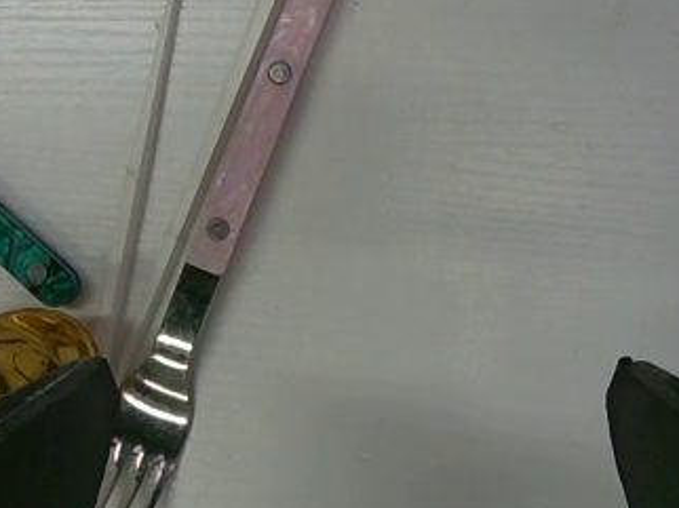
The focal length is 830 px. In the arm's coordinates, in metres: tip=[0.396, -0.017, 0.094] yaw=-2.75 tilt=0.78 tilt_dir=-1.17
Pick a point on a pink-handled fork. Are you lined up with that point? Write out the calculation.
Pink-handled fork: pixel (258, 108)
Going straight down, the gripper lands at: (362, 309)
Offset right in the picture ≈ -0.028 m
Offset up in the picture ≈ 0.057 m
Picture right, in the arm's axes = (cos(yaw), sin(yaw)) = (cos(-2.75), sin(-2.75)) = (-0.924, -0.382)
Picture up, in the arm's axes = (-sin(yaw), cos(yaw)) = (0.382, -0.924)
Move = offset right × picture right + offset up × picture up = -0.028 × (-0.924, -0.382) + 0.057 × (0.382, -0.924) = (0.048, -0.042) m
Goal = tip + move = (0.396, -0.017) + (0.048, -0.042) = (0.444, -0.059) m
Distance to move = √(0.048² + (-0.042)²) = 0.064 m
Lined up (within 0.02 m)? 0.064 ≥ 0.02, so no
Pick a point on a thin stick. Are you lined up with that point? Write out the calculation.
Thin stick: pixel (142, 140)
Going straight down, the gripper lands at: (362, 309)
Offset right in the picture ≈ -0.063 m
Offset up in the picture ≈ 0.050 m
Picture right, in the arm's axes = (cos(yaw), sin(yaw)) = (cos(-2.75), sin(-2.75)) = (-0.924, -0.382)
Picture up, in the arm's axes = (-sin(yaw), cos(yaw)) = (0.382, -0.924)
Move = offset right × picture right + offset up × picture up = -0.063 × (-0.924, -0.382) + 0.050 × (0.382, -0.924) = (0.077, -0.022) m
Goal = tip + move = (0.396, -0.017) + (0.077, -0.022) = (0.473, -0.039) m
Distance to move = √(0.077² + (-0.022)²) = 0.080 m
Lined up (within 0.02 m)? 0.080 ≥ 0.02, so no
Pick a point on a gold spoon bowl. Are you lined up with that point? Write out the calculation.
Gold spoon bowl: pixel (15, 361)
Going straight down, the gripper lands at: (362, 309)
Offset right in the picture ≈ -0.088 m
Offset up in the picture ≈ -0.009 m
Picture right, in the arm's axes = (cos(yaw), sin(yaw)) = (cos(-2.75), sin(-2.75)) = (-0.924, -0.382)
Picture up, in the arm's axes = (-sin(yaw), cos(yaw)) = (0.382, -0.924)
Move = offset right × picture right + offset up × picture up = -0.088 × (-0.924, -0.382) + (-0.009) × (0.382, -0.924) = (0.078, 0.042) m
Goal = tip + move = (0.396, -0.017) + (0.078, 0.042) = (0.474, 0.025) m
Distance to move = √(0.078² + 0.042²) = 0.089 m
Lined up (within 0.02 m)? 0.089 ≥ 0.02, so no
